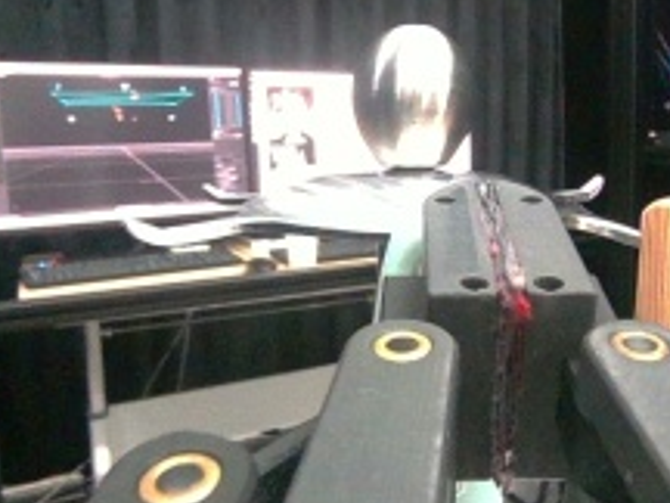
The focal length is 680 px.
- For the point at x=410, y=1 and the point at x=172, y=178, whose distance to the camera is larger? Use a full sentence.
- In this photo, of the point at x=410, y=1 and the point at x=172, y=178, the more distant one is the point at x=410, y=1.
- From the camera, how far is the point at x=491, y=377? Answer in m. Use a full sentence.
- Looking through the camera, the point at x=491, y=377 is about 0.08 m away.
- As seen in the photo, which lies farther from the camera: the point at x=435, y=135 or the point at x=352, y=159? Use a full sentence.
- Depth comparison of the point at x=435, y=135 and the point at x=352, y=159: the farther is the point at x=352, y=159.
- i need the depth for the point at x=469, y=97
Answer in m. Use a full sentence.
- The camera is separated from the point at x=469, y=97 by 0.17 m.
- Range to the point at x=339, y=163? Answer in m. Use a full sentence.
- In this image, the depth of the point at x=339, y=163 is roughly 1.75 m.
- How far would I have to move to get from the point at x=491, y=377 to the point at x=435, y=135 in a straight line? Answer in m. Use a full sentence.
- The direct distance between the point at x=491, y=377 and the point at x=435, y=135 works out to 0.09 m.
